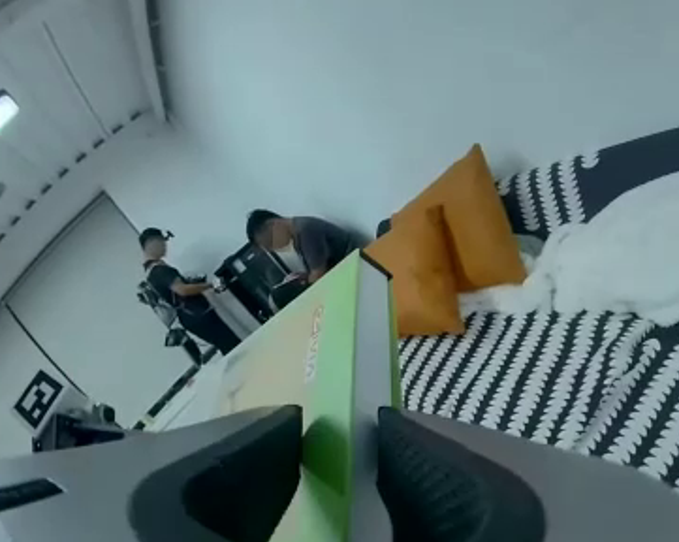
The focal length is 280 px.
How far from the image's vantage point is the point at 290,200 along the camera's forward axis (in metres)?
2.117

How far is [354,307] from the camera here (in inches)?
4.85

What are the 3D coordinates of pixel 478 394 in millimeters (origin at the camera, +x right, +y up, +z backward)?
(340, -301, -625)

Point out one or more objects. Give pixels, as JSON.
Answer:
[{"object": "book", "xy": [324, 422]}, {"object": "sofa", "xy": [615, 347]}]

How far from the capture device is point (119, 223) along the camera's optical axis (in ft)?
8.946

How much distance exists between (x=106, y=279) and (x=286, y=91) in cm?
290.2

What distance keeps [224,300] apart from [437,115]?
8.985ft

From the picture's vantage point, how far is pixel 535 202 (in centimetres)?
69.8

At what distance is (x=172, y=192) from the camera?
9.082ft

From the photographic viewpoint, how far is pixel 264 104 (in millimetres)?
1454

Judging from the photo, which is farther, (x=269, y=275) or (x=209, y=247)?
(x=209, y=247)

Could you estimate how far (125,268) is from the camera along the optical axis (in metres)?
2.743

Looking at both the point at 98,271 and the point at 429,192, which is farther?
the point at 98,271

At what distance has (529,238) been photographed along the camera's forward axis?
0.750 meters

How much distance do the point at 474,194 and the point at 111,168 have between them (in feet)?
11.420

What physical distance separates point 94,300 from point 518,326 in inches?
146.95

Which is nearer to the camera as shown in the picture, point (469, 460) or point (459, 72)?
point (469, 460)

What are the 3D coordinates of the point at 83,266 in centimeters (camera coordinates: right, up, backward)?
(-286.4, 4.7, -254.8)
